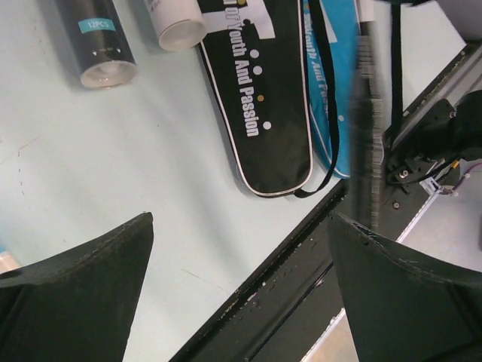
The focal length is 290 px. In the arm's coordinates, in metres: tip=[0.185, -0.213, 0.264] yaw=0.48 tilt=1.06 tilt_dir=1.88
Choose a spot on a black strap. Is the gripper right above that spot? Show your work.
Black strap: at (318, 29)
Where the gripper would land: (185, 221)
Gap right in the image: about 0.200 m
Gap up in the image: about 0.300 m
Image right, in the arm's axes = (cos(yaw), sin(yaw)) = (cos(0.48), sin(0.48)) = (0.887, 0.462)
Image up, in the arm's axes = (-sin(yaw), cos(yaw)) = (-0.462, 0.887)
Move = gap right * image right + gap up * image up = 0.200 * (0.887, 0.462) + 0.300 * (-0.462, 0.887) = (0.039, 0.359) m
New position = tip + move = (0.185, -0.213) + (0.039, 0.359) = (0.224, 0.146) m
Length of the move = sqrt(0.039^2 + 0.359^2) = 0.361 m
Lined up (within 0.02 m)? 0.361 >= 0.02, so no
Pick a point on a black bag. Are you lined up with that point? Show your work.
Black bag: at (253, 44)
Where the gripper would land: (185, 221)
Gap right in the image: about 0.083 m
Gap up in the image: about 0.242 m
Image right, in the arm's axes = (cos(yaw), sin(yaw)) = (cos(0.48), sin(0.48)) = (0.887, 0.462)
Image up, in the arm's axes = (-sin(yaw), cos(yaw)) = (-0.462, 0.887)
Move = gap right * image right + gap up * image up = 0.083 * (0.887, 0.462) + 0.242 * (-0.462, 0.887) = (-0.038, 0.253) m
New position = tip + move = (0.185, -0.213) + (-0.038, 0.253) = (0.147, 0.040) m
Length of the move = sqrt((-0.038)^2 + 0.253^2) = 0.256 m
Lined up (within 0.02 m)? 0.256 >= 0.02, so no
